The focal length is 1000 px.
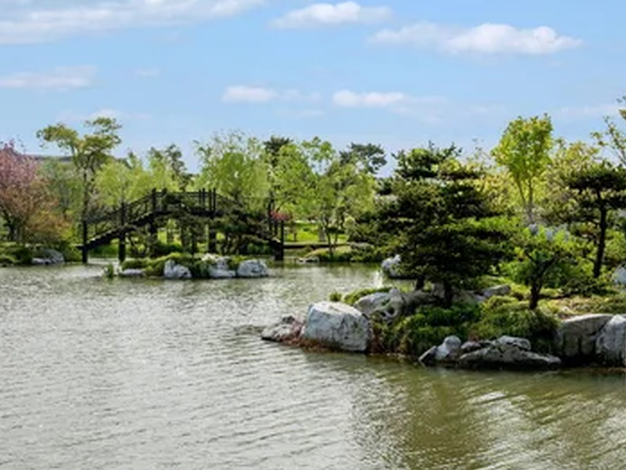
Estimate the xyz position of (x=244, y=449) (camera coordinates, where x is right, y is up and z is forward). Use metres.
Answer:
(-0.89, -2.80, 13.02)

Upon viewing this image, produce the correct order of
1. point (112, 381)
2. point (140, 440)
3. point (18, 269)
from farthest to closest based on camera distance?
point (18, 269), point (112, 381), point (140, 440)

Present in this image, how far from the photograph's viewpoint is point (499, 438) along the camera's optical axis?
1383 cm

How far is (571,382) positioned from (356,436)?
5387mm

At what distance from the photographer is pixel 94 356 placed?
20.6m

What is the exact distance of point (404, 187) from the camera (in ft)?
74.1

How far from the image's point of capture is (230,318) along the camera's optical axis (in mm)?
26918

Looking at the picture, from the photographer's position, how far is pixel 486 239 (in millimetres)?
22149

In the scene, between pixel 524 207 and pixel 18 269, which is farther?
pixel 524 207

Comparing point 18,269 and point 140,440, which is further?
point 18,269

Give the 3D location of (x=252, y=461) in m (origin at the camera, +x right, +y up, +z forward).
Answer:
(-0.76, -2.83, 12.44)

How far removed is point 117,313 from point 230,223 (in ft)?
65.3

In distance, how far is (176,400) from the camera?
16030 mm

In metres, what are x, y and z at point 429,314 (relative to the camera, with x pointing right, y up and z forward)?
(2.42, -1.66, 20.94)

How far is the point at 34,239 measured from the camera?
170 feet

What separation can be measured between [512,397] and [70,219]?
51.3m

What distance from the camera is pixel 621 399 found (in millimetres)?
16352

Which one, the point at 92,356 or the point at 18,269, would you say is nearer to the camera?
the point at 92,356

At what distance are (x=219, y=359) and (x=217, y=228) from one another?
1139 inches

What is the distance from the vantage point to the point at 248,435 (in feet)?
45.2

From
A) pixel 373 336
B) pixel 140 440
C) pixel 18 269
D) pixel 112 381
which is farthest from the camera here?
pixel 18 269

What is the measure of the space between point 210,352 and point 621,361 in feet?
26.6

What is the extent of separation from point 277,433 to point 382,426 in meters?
1.64
